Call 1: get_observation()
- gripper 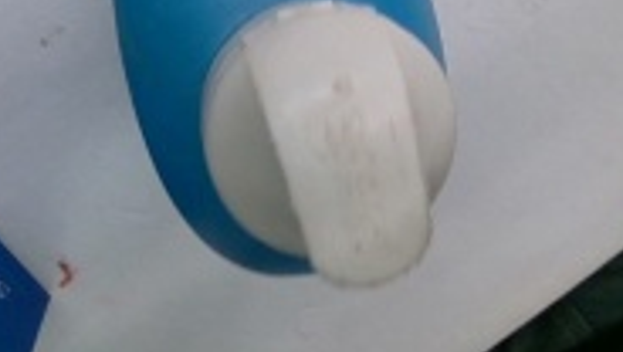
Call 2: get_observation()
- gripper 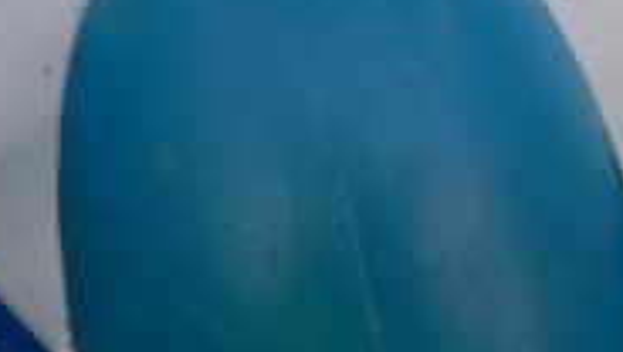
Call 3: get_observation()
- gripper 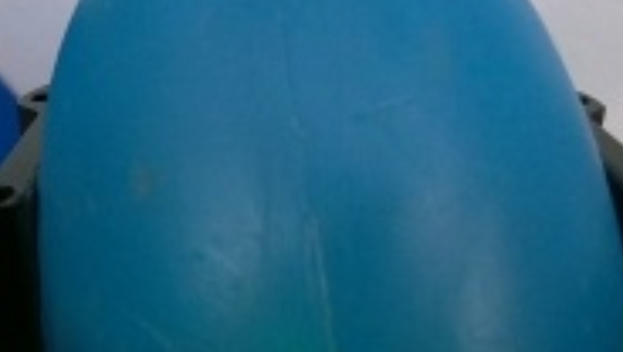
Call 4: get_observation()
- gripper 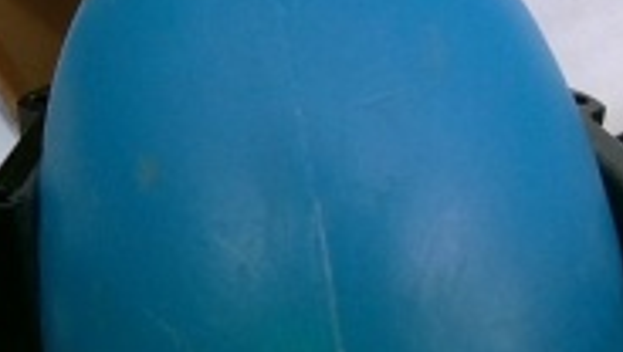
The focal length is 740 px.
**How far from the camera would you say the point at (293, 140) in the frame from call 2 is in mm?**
Approximately 68 millimeters.

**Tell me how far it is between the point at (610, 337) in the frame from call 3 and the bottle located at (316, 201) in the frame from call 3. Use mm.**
Approximately 32 millimeters.

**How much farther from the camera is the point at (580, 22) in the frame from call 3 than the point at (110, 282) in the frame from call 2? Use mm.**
212 millimeters.

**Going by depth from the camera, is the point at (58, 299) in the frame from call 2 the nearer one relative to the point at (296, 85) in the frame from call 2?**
No.

